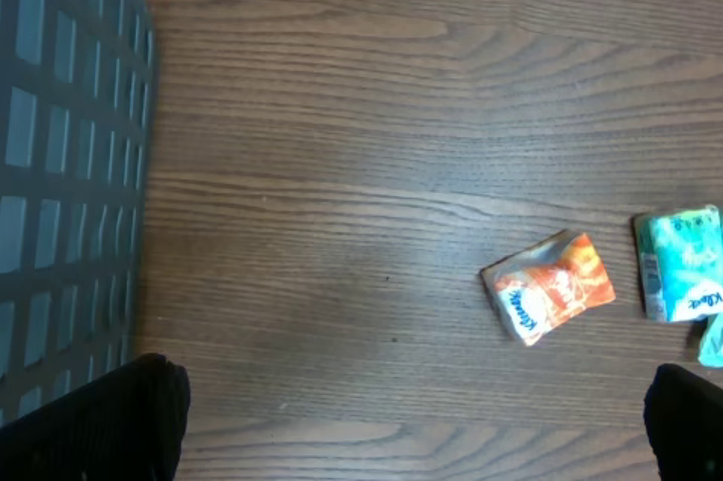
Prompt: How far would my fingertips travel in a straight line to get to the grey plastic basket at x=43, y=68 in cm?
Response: 18.0

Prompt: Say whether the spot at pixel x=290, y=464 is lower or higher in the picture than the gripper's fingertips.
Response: Lower.

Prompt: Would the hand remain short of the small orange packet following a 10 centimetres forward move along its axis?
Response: Yes.

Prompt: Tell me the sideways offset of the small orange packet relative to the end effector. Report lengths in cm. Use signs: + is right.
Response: +8.9

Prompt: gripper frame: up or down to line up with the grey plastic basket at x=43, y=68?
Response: up

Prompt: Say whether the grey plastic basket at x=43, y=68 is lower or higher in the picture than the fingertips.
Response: Higher.

